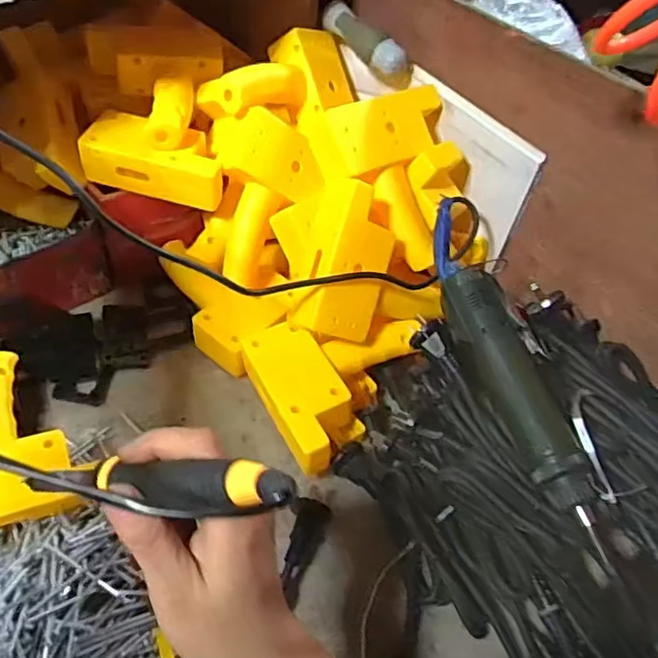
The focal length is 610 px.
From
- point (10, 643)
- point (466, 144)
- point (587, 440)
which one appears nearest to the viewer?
point (10, 643)

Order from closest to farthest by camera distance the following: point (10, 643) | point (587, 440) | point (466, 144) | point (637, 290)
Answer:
point (10, 643), point (587, 440), point (637, 290), point (466, 144)

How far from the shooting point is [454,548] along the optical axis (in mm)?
468

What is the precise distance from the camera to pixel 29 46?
0.595 m

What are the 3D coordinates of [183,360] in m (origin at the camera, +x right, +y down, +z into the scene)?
(-0.139, 0.031, 0.587)

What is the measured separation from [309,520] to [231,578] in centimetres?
20.4

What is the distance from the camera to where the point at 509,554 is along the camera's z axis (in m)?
0.460

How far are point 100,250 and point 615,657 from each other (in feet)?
1.859

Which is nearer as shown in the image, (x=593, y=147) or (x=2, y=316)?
(x=593, y=147)

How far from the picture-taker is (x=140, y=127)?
0.540m

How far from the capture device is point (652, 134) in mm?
427

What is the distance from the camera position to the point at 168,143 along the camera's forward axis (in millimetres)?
539

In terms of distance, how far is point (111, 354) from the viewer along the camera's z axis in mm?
581

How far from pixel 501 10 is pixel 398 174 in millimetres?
274

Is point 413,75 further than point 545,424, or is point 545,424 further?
point 413,75

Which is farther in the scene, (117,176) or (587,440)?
(117,176)

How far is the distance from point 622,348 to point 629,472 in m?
0.106

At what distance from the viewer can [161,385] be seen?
1.870 feet

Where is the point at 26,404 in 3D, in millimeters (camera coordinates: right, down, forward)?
(-268, 67, 546)

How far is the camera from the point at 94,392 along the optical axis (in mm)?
557

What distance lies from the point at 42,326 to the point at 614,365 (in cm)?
51.8

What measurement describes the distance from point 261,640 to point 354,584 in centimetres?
19.5

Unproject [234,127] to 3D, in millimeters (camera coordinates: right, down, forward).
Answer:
(-86, -183, 558)
